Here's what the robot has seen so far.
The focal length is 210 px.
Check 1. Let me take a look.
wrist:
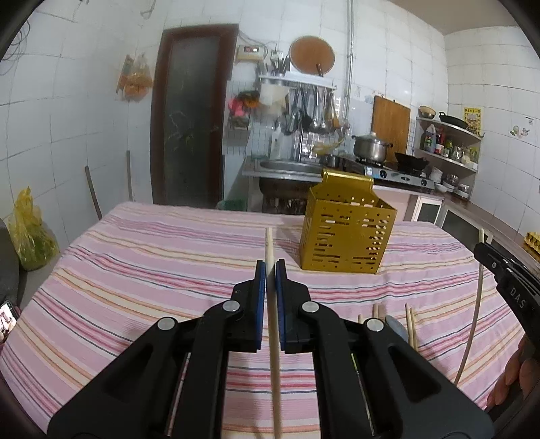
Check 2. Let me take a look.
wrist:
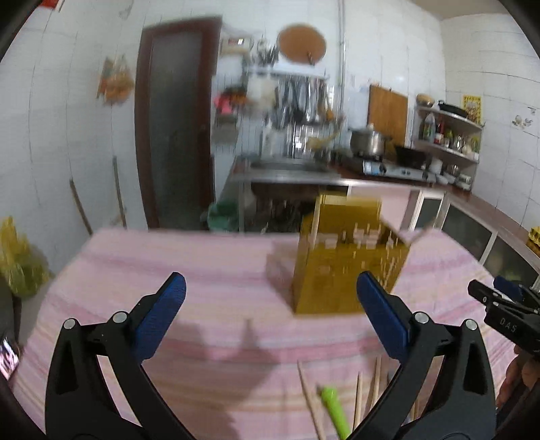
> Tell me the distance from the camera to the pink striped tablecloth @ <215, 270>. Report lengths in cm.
Looks like 36.3cm.
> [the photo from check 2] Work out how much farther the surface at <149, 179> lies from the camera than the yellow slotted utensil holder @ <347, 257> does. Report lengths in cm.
I'd say 123.9cm.
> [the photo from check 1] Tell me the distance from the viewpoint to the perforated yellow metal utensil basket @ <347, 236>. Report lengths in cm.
32.9cm, roughly.
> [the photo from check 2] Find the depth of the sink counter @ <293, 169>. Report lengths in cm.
Maybe 114.7cm.
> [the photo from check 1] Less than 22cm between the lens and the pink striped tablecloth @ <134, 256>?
No
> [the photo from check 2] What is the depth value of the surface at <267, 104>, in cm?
The depth is 123.6cm.
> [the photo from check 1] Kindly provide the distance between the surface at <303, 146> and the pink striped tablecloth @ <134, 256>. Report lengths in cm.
It comes to 142.3cm.
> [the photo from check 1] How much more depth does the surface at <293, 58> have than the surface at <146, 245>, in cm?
91.6cm.
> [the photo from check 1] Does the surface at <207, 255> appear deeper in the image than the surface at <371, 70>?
No
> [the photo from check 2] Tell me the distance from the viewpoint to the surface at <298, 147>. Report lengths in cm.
The camera is 142.2cm from the surface at <298, 147>.
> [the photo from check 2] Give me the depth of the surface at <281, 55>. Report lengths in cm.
116.5cm, roughly.
